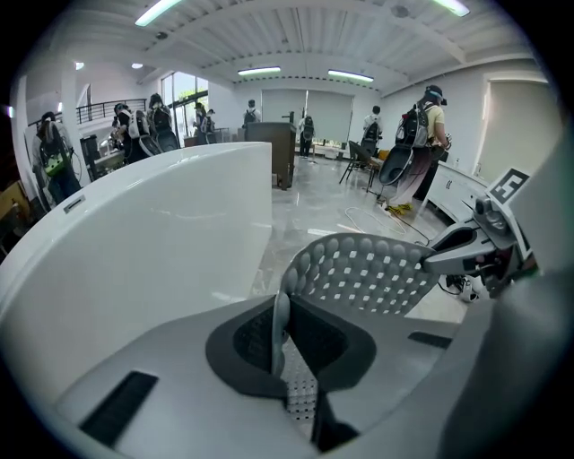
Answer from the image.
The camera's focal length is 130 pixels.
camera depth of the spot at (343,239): 15 centimeters
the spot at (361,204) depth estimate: 142 centimeters
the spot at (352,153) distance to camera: 178 centimeters
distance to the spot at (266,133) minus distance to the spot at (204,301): 96 centimeters
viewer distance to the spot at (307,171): 241 centimeters
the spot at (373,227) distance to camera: 107 centimeters
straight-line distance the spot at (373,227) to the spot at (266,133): 137 centimeters
